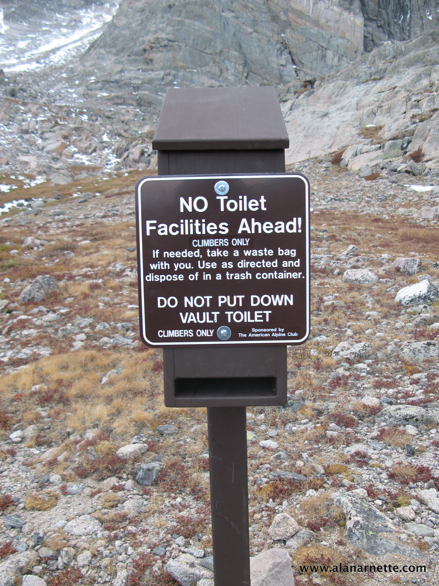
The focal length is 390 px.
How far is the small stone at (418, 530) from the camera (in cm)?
320.3
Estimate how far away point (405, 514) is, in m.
3.350
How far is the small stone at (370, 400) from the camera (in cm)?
494.9
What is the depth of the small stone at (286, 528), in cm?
330.3
